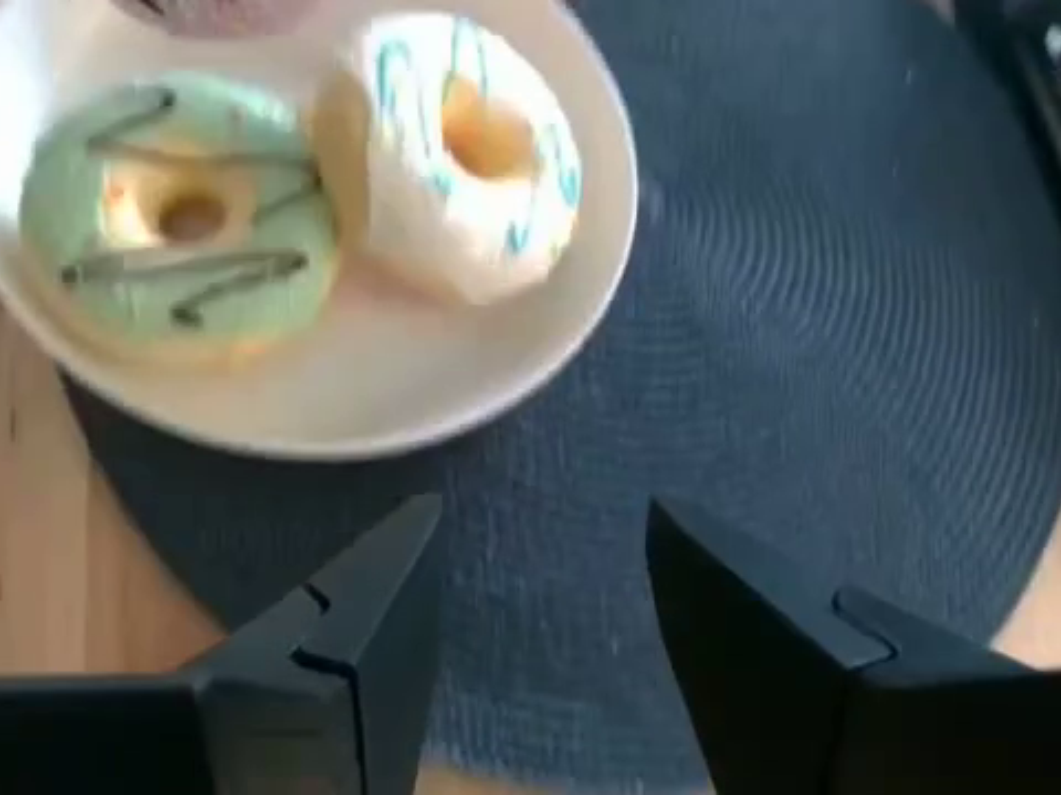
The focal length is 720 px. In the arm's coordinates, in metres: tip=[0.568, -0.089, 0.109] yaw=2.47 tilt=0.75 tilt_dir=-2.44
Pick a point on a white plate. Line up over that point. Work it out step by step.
White plate: at (405, 372)
Going straight down, the gripper lands at: (462, 595)
Gap right in the image ≈ -0.020 m
Gap up in the image ≈ 0.061 m
Image right, in the arm's axes = (cos(yaw), sin(yaw)) = (cos(2.47), sin(2.47)) = (-0.783, 0.622)
Image up, in the arm's axes = (-sin(yaw), cos(yaw)) = (-0.622, -0.783)
Move = gap right × image right + gap up × image up = -0.020 × (-0.783, 0.622) + 0.061 × (-0.622, -0.783) = (-0.022, -0.060) m
Goal = tip + move = (0.568, -0.089) + (-0.022, -0.060) = (0.546, -0.149) m
Distance to move = √((-0.022)² + (-0.060)²) = 0.064 m
Lined up before the move (within 0.02 m)? 0.064 ≥ 0.02, so no
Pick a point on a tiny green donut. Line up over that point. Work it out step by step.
Tiny green donut: at (175, 208)
Going straight down, the gripper lands at: (462, 595)
Gap right in the image ≈ -0.087 m
Gap up in the image ≈ 0.096 m
Image right, in the arm's axes = (cos(yaw), sin(yaw)) = (cos(2.47), sin(2.47)) = (-0.783, 0.622)
Image up, in the arm's axes = (-sin(yaw), cos(yaw)) = (-0.622, -0.783)
Move = gap right × image right + gap up × image up = -0.087 × (-0.783, 0.622) + 0.096 × (-0.622, -0.783) = (0.008, -0.129) m
Goal = tip + move = (0.568, -0.089) + (0.008, -0.129) = (0.576, -0.218) m
Distance to move = √(0.008² + (-0.129)²) = 0.129 m
Lined up before the move (within 0.02 m)? 0.129 ≥ 0.02, so no
